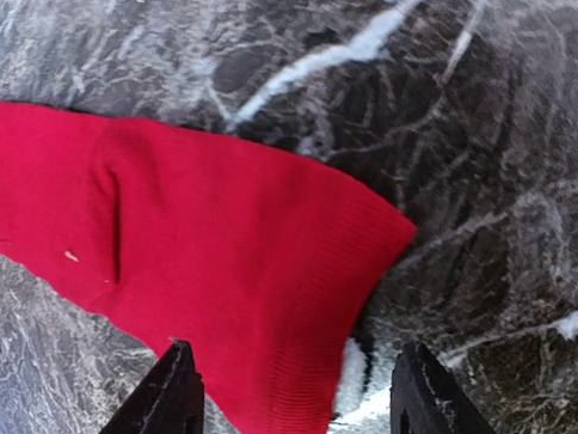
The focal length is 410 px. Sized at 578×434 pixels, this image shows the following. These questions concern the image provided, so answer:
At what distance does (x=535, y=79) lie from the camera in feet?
0.250

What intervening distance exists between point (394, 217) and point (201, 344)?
7.3cm

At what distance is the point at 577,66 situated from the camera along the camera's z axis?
71mm

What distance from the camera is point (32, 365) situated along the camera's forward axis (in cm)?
19.6

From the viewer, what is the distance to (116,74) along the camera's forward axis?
5.07 inches

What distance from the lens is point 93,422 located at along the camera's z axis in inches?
6.94

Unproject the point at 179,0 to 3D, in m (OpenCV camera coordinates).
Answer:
(-0.034, -0.068, 0.113)

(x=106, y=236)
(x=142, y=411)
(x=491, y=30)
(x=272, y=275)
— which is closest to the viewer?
(x=142, y=411)

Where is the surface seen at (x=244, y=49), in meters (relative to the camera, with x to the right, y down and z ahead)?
(-0.012, -0.046, 0.106)

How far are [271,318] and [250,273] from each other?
0.045 ft

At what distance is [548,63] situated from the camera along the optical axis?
74 mm

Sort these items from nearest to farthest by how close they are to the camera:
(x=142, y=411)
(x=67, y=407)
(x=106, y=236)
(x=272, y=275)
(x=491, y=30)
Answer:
(x=142, y=411) → (x=491, y=30) → (x=272, y=275) → (x=106, y=236) → (x=67, y=407)

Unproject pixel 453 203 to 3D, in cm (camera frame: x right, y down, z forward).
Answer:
(3.8, -0.3, 8.9)

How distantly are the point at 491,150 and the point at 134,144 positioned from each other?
10.1 cm

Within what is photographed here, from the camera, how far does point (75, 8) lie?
135mm

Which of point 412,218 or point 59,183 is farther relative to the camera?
point 59,183

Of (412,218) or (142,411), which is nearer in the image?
(142,411)

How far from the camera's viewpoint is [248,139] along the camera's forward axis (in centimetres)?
11.0

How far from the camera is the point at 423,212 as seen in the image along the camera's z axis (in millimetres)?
93

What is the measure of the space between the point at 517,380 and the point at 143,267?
0.117 metres

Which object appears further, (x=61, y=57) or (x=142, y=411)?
(x=61, y=57)

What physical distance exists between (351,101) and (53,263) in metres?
0.141
